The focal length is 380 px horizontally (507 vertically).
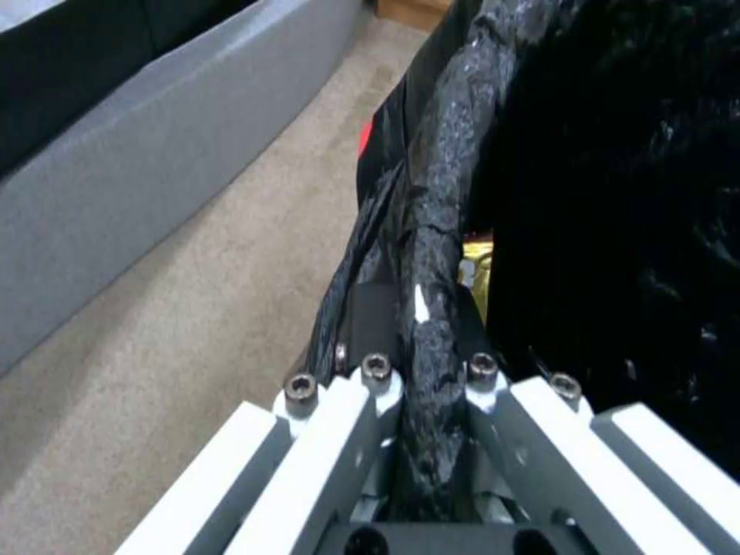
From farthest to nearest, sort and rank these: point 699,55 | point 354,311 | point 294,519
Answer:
point 699,55, point 354,311, point 294,519

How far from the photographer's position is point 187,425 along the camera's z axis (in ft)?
1.46

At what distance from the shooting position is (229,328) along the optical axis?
1.693 feet

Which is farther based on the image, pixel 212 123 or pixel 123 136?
pixel 212 123

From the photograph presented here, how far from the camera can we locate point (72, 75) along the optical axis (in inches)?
15.66

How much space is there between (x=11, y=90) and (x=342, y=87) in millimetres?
589

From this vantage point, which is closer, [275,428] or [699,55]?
[275,428]

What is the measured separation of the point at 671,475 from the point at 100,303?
620 mm

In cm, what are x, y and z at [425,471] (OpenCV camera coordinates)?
(1.3, 3.4, 8.8)

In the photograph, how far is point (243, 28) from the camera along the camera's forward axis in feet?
1.88

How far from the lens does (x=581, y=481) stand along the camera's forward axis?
0.213 ft

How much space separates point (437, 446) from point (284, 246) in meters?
0.54

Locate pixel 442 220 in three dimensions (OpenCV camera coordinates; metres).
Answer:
(0.020, -0.012, 0.103)

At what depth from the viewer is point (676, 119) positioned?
0.520ft

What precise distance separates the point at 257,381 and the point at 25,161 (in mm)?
301

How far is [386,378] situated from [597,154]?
145 millimetres

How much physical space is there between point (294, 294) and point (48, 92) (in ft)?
1.06

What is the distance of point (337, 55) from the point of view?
84.2 cm

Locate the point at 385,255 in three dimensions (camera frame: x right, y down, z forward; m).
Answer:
(0.005, -0.006, 0.131)

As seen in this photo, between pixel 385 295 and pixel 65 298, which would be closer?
pixel 385 295

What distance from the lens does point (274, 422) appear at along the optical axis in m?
0.08

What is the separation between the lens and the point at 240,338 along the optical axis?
20.11 inches

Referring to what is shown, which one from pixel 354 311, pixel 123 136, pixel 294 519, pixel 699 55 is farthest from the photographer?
pixel 123 136
